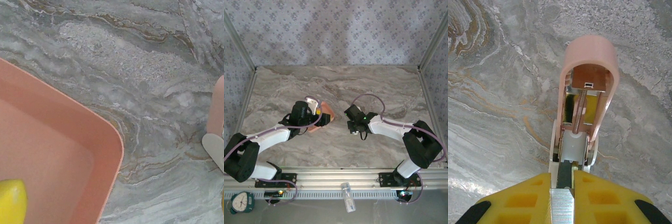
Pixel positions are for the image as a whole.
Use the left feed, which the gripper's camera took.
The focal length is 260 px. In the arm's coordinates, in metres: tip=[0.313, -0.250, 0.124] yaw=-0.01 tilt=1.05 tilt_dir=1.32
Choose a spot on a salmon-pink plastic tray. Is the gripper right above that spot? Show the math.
Salmon-pink plastic tray: at (104, 140)
Spot straight below the gripper: (68, 221)
Error right in the picture ≈ 0.016 m
Error up in the picture ≈ 0.053 m
Picture right, in the arm's axes = (cos(yaw), sin(yaw)) = (cos(-0.01), sin(-0.01)) = (1.000, -0.010)
Picture up, in the arm's axes = (-sin(yaw), cos(yaw)) = (0.010, 1.000)
Move = error right · picture right + error up · picture up = 0.016 · (1.000, -0.010) + 0.053 · (0.010, 1.000) = (0.017, 0.053) m
New position = tip + move = (0.313, -0.250) + (0.017, 0.053) = (0.330, -0.197) m
Length of the move = √(0.017² + 0.053²) = 0.056 m
Lined up (within 0.02 m)? 0.056 ≥ 0.02, so no
